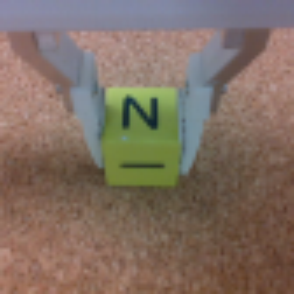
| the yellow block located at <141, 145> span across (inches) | 1.3 |
